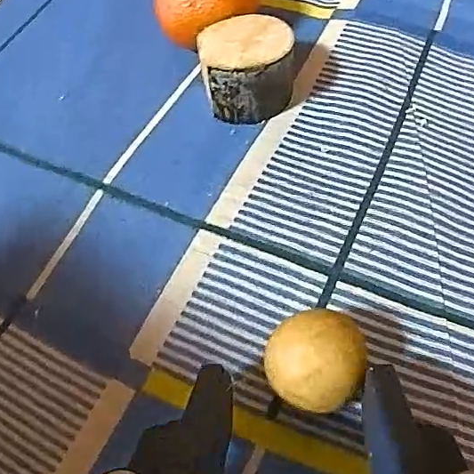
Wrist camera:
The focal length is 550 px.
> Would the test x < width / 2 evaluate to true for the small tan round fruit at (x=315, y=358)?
No.
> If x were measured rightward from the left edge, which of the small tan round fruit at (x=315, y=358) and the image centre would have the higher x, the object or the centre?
The object.
